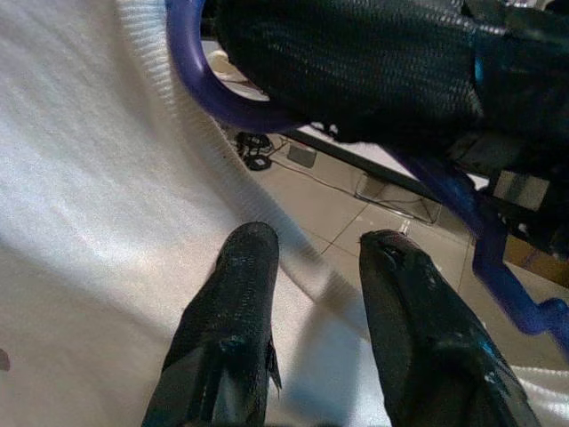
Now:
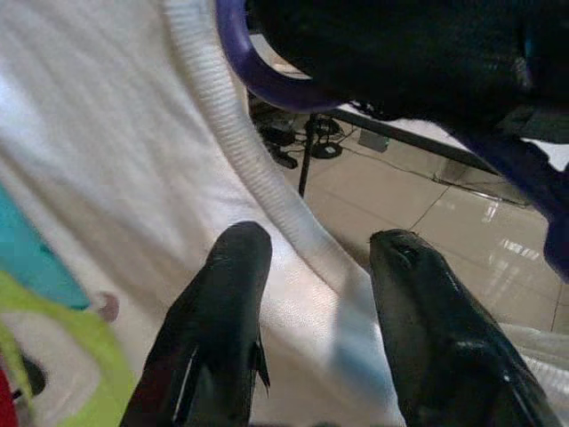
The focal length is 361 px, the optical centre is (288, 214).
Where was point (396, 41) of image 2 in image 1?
moved
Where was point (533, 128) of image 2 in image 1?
on the gripper
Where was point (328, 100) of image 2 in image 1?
on the gripper
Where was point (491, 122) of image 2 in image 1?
on the gripper
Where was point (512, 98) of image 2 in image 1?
on the gripper
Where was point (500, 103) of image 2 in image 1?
on the gripper
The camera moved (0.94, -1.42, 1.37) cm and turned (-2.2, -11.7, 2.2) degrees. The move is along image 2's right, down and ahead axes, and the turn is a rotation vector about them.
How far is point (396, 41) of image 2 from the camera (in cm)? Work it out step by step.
Match in image 1: it moved, so can't triangulate
Depth ≈ 7.3 cm
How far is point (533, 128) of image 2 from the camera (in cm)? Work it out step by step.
Match in image 1: it moves with the camera, so can't triangulate
Depth ≈ 7.5 cm
